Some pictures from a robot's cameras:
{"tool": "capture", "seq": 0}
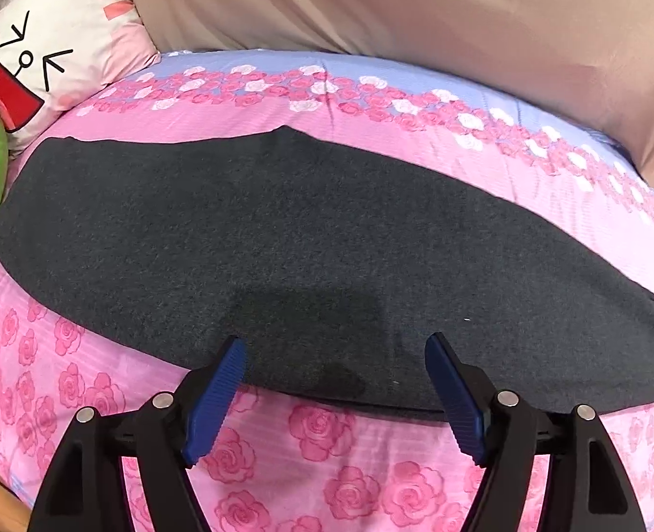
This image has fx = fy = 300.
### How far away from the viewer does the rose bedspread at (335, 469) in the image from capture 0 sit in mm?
about 132mm

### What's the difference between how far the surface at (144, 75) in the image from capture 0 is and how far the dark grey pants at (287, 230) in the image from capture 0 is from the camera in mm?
about 176mm

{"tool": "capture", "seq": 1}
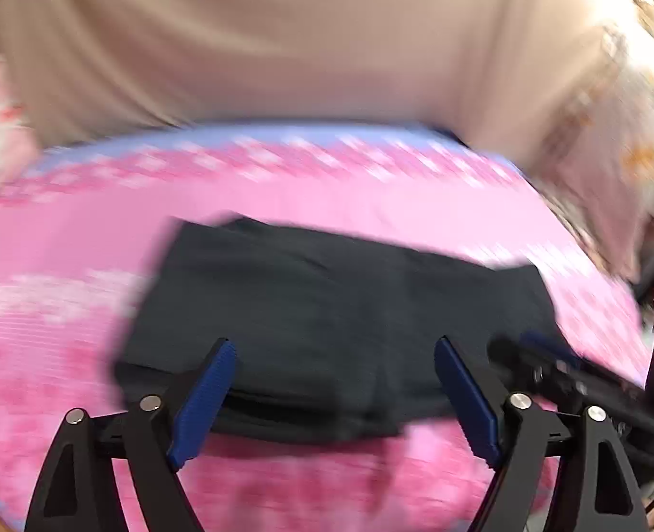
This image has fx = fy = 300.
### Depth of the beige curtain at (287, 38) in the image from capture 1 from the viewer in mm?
about 360mm

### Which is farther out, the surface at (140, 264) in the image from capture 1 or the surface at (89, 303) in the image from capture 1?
the surface at (140, 264) in the image from capture 1

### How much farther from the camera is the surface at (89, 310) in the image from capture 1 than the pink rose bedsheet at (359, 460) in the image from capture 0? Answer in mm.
80mm

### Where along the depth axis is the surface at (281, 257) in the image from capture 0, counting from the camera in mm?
about 191mm

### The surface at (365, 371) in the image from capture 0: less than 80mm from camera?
no

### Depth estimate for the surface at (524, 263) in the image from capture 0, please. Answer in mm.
about 202mm

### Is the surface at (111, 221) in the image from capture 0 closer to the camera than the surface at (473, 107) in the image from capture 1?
yes

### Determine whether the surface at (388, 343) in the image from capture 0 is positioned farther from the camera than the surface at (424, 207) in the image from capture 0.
no

